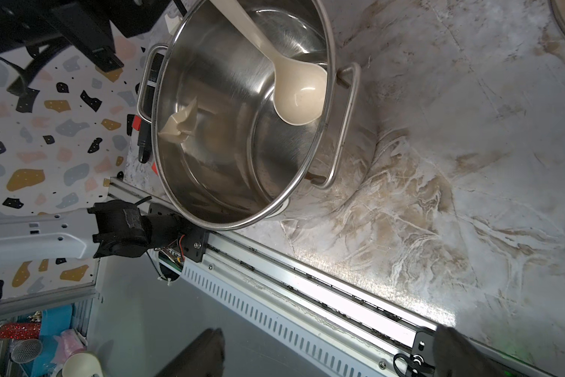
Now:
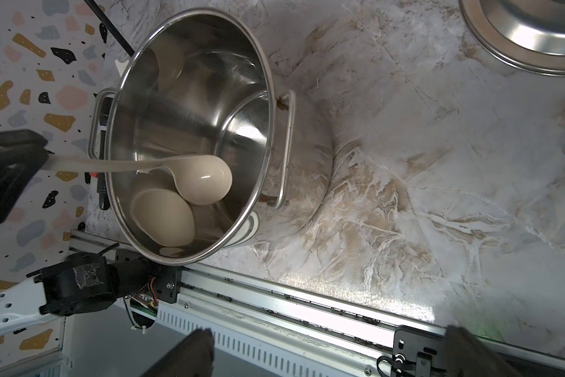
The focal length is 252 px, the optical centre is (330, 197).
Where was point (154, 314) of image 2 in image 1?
[179, 269]
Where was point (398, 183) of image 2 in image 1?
[443, 181]
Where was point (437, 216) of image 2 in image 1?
[481, 222]
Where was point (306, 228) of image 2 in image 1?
[337, 212]
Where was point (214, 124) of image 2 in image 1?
[256, 91]
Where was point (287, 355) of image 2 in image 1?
[302, 332]
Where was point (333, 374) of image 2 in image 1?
[346, 360]
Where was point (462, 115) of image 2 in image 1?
[529, 117]
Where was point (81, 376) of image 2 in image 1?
[110, 312]
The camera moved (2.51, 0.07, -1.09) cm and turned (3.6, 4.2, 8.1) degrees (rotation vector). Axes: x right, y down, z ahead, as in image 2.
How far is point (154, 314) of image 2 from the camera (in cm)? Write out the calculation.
Same point in image 1: (179, 269)
Lens distortion: small, but non-square pixels can throw off triangulation
Estimated depth ≈ 51.3 cm
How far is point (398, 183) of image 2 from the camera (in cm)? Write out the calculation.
Same point in image 1: (443, 181)
Lens distortion: small
Without the rotation = (443, 181) rotated by (-3.6, -4.2, -8.1) degrees = (419, 183)
Shift in x = 419 - 398 = 21 px
Pixels from centre = 419 - 330 = 89 px
Depth = (focal length · move right - pixels from centre · move ahead) / shift = (252 · 2.51 - 89 · (-1.09)) / 21 = (632.52 - (-97.01)) / 21 = 729.53 / 21 = 34.7 cm
